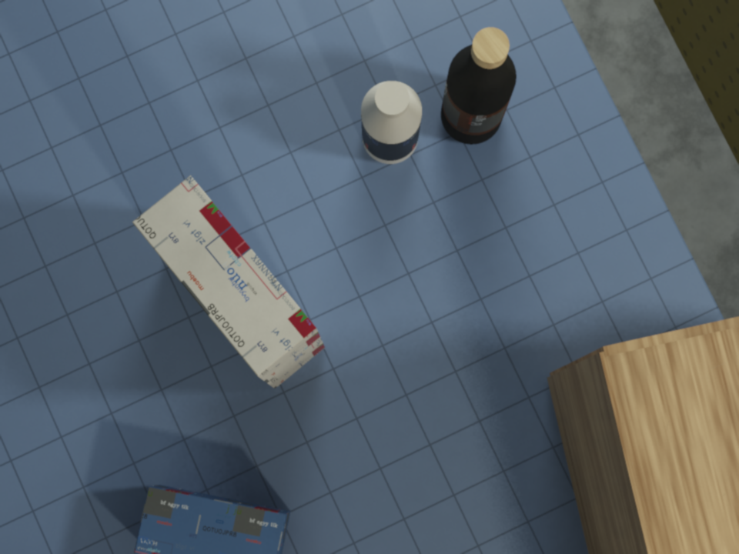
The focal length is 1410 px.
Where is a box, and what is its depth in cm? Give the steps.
Position in the image: (208, 525)
Edge pixels: (141, 517), (283, 546)
Span in the image = √((283 - 141)² + (546 - 517)²) = 145 px
True span ≈ 12.8 cm
Distance = focal length × true span / span in the image = 1410 × 12.8 / 145 = 124.5 cm
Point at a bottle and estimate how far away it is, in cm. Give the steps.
Position in the image: (390, 121)
Edge pixels: (361, 122), (420, 122)
Span in the image = 420 - 361 = 59 px
True span ≈ 5.3 cm
Distance = focal length × true span / span in the image = 1410 × 5.3 / 59 = 126.7 cm
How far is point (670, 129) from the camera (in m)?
2.087
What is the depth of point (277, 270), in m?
1.354
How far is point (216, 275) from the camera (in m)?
1.151
